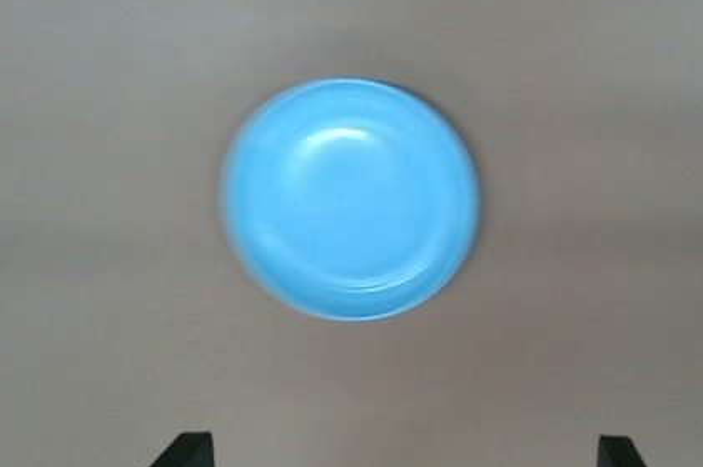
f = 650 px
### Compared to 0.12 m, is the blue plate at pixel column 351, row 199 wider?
Yes.

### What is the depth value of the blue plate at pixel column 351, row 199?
Approximately 54.2 cm.

